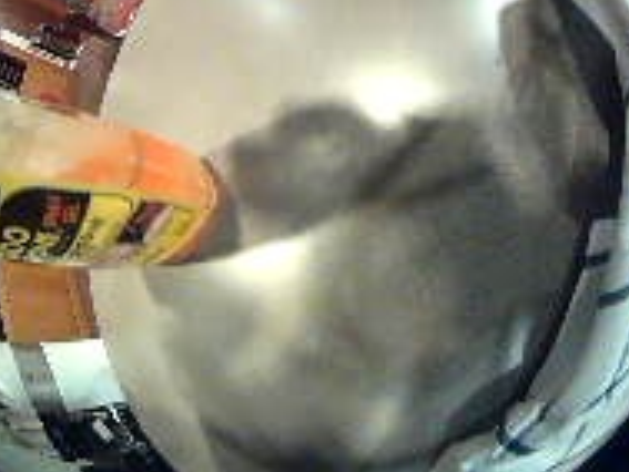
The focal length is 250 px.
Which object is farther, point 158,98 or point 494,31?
point 158,98

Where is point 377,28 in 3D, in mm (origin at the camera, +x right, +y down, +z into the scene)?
(29, -81, 77)

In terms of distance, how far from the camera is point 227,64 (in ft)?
0.367

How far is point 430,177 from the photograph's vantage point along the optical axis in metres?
0.082

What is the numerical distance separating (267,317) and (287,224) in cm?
4.3

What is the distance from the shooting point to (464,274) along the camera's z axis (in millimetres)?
82

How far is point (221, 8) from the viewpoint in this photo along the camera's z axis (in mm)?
111

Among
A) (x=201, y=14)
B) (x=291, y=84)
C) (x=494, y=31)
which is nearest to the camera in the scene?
(x=494, y=31)

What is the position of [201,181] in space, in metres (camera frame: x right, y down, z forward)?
(-0.048, -0.021, 0.100)

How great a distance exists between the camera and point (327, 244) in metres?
0.100

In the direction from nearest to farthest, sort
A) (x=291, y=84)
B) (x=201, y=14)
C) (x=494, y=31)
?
(x=494, y=31)
(x=291, y=84)
(x=201, y=14)

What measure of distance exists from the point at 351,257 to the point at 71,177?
9.6 cm

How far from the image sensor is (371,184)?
3.56 inches

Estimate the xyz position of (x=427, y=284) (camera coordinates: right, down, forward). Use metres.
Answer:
(0.038, 0.019, 0.088)

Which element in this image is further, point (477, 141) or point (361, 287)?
point (361, 287)

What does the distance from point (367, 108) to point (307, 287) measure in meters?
0.074

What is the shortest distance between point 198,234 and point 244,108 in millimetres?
67

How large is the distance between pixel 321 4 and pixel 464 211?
111 millimetres

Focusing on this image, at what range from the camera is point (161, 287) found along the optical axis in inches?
5.91

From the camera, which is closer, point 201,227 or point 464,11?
point 464,11

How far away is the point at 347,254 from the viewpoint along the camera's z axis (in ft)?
0.321

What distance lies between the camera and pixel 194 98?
0.125 metres

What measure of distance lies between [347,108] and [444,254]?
0.064 m
